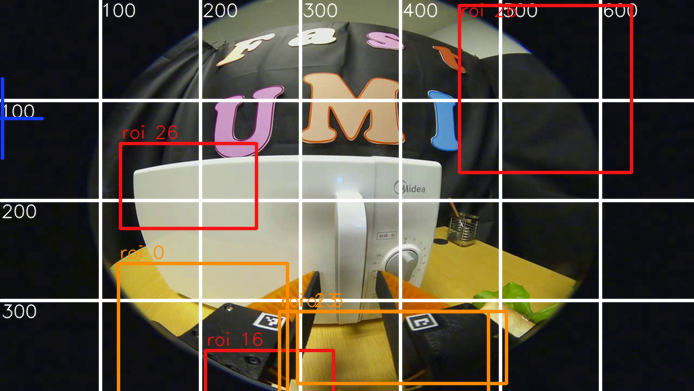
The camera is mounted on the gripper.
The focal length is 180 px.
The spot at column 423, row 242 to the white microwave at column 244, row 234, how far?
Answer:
The 3D distance between the spot at column 423, row 242 and the white microwave at column 244, row 234 comes to 0.179 m.
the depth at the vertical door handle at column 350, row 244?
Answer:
The distance between the lens and the vertical door handle at column 350, row 244 is 0.125 m.
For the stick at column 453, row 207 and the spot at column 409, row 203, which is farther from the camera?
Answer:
Of the stick at column 453, row 207 and the spot at column 409, row 203, the more remote from the camera is the stick at column 453, row 207.
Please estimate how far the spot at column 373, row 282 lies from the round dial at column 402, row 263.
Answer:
The vector from the spot at column 373, row 282 to the round dial at column 402, row 263 has a length of 0.040 m.
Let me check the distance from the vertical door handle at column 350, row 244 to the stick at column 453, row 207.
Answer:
The 3D distance between the vertical door handle at column 350, row 244 and the stick at column 453, row 207 comes to 0.515 m.
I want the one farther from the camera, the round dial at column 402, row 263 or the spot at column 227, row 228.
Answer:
Between the round dial at column 402, row 263 and the spot at column 227, row 228, the one lying at greater depth is the round dial at column 402, row 263.
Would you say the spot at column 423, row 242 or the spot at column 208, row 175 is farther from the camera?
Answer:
Between the spot at column 423, row 242 and the spot at column 208, row 175, the one lying at greater depth is the spot at column 423, row 242.
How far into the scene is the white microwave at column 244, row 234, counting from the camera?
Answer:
In this image, the depth of the white microwave at column 244, row 234 is roughly 0.137 m.
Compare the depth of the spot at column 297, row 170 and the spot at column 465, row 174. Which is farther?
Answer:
From the camera's viewpoint, the farther of the spot at column 297, row 170 and the spot at column 465, row 174 is the spot at column 465, row 174.
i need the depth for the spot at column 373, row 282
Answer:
Judging by eye, the spot at column 373, row 282 is 0.165 m from the camera.
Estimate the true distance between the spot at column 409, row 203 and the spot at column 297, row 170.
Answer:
The direct distance between the spot at column 409, row 203 and the spot at column 297, row 170 works out to 0.105 m.
